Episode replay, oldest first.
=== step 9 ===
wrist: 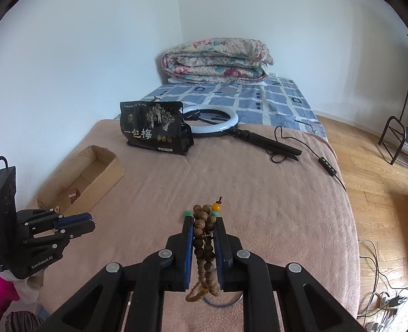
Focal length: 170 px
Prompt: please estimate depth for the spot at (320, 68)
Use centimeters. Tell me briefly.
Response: Around 109.4 centimeters.

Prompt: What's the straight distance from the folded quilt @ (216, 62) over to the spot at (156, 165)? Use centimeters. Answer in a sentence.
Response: The distance is about 89.3 centimeters.

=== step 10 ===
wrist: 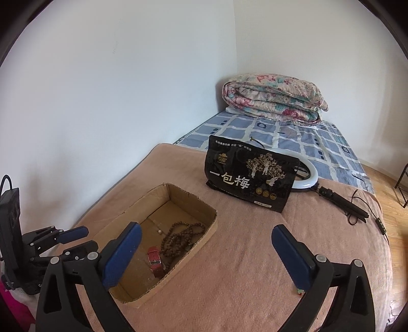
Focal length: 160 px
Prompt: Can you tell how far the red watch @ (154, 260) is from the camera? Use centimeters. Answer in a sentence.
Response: It's about 23.4 centimeters away.

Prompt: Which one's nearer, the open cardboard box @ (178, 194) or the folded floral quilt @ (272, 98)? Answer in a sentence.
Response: The open cardboard box is closer to the camera.

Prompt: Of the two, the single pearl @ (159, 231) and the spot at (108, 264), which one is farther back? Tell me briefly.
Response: The single pearl @ (159, 231), I'd say.

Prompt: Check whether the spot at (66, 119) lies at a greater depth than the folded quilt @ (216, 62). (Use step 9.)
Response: nope

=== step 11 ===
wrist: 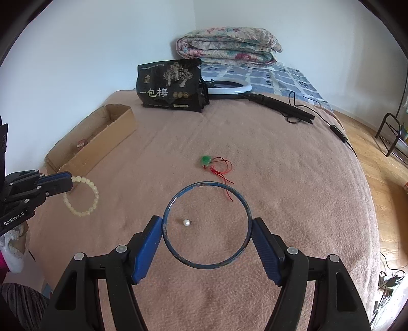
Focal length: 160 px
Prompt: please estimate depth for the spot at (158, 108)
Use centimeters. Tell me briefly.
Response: About 45.0 centimeters.

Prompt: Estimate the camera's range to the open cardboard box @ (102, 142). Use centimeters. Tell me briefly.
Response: Approximately 29.4 centimeters.

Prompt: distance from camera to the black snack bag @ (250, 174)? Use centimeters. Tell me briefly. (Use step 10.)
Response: Close to 37.8 centimeters.

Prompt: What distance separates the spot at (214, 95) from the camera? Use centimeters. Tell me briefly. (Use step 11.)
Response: Close to 44.3 centimeters.

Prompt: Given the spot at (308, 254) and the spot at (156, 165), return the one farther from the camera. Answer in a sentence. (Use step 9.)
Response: The spot at (156, 165) sits farther back.

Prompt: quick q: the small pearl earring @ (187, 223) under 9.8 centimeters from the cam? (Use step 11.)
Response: nope

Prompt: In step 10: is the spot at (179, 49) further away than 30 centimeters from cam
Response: yep

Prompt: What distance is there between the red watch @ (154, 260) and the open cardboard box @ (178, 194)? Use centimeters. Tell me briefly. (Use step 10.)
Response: About 17.9 centimeters, straight-line.

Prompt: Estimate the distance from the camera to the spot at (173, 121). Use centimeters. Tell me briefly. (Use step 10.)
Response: 70.6 centimeters or so.

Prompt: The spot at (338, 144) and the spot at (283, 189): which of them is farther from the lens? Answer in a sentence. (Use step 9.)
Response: It would be the spot at (338, 144).

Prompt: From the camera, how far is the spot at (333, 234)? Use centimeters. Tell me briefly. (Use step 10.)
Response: 29.0 centimeters from the camera.

